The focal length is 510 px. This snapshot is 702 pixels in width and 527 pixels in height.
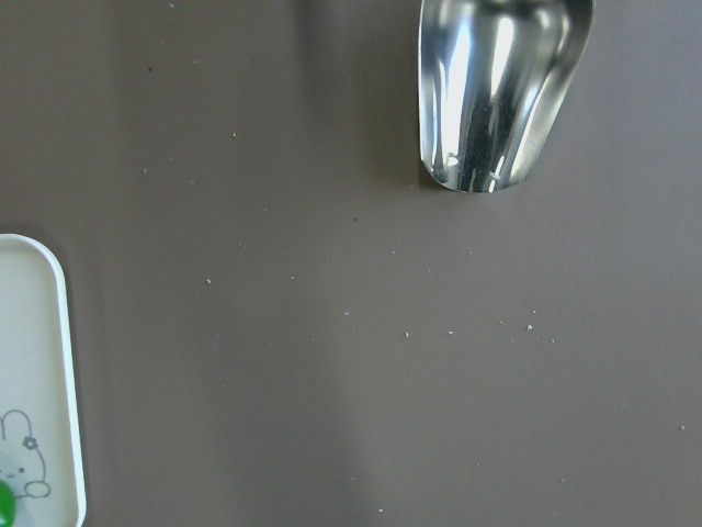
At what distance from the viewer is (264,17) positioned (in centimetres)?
33.2

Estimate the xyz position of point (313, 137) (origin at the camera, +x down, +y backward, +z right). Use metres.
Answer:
(-0.082, -0.337, -0.025)

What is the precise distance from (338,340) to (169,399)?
0.124 metres

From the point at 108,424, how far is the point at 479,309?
10.59 inches

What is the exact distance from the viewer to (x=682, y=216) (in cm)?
33.1

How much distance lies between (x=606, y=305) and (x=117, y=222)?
1.094 ft

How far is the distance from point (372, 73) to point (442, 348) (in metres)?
0.189

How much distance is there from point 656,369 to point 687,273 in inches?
2.62

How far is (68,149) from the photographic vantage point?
1.125 feet

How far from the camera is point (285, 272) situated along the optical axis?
343mm

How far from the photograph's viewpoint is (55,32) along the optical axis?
33.8 cm

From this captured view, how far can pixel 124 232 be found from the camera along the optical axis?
34.5cm

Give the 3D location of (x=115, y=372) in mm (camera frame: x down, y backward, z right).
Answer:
(77, -351, -164)

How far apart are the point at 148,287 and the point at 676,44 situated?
0.382 metres

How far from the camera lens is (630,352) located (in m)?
0.337

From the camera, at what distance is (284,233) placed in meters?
0.341

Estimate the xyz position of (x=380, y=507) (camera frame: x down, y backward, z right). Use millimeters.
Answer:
(169, -347, 20)

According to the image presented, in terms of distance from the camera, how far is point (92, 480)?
1.158 ft
